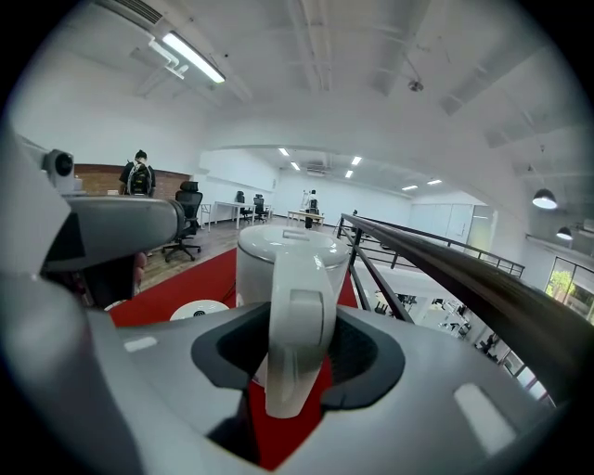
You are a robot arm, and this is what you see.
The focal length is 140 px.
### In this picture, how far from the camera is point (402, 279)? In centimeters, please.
221.1 cm

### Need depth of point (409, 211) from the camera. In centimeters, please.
525.9 cm

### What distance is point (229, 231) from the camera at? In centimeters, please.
341.1 cm

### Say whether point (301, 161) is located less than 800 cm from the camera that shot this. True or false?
True

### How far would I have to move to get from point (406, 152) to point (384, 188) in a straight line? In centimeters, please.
393.3 cm

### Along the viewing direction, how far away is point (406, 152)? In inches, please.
73.3 in

